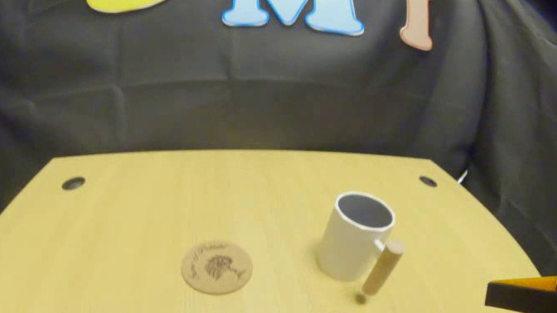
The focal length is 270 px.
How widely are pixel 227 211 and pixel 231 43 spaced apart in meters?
0.547

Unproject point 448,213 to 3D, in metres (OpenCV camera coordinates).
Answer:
(0.472, 0.140, 0.600)

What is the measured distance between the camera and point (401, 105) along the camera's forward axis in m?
0.843

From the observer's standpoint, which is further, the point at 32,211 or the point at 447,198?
the point at 447,198

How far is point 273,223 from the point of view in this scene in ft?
1.540

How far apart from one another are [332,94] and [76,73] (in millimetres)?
803

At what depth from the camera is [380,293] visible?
0.331 m

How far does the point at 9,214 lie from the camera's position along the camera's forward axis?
337 mm

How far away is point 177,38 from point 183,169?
446 millimetres

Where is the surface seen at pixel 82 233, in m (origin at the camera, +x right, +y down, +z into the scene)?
(-0.339, 0.141, 0.351)

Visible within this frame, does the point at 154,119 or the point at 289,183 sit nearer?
the point at 289,183

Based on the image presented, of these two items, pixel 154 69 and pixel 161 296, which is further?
pixel 154 69

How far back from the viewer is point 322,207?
0.541 meters

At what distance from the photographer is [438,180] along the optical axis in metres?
0.800

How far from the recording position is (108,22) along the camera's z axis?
605mm

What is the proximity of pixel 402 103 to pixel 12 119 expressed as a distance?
1369 mm

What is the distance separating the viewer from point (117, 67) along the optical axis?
661 millimetres
